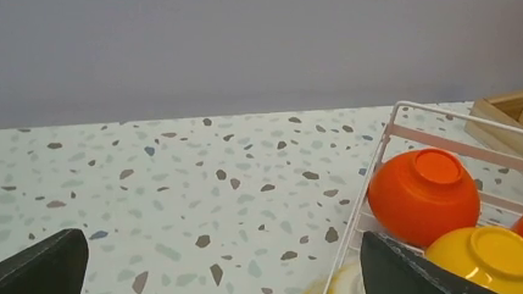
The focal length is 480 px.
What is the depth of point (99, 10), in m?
0.604
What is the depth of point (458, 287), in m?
0.097
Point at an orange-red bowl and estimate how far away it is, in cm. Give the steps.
Pixel: (424, 195)
Edge pixels: (376, 216), (468, 176)
Apparent span = √((468 - 376)² + (216 - 176)²) = 100 px
Physical span ≈ 9.6 cm
Depth = focal length × physical span / apparent span = 480 × 9.6 / 100 = 46.1 cm
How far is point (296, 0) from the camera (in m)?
0.651
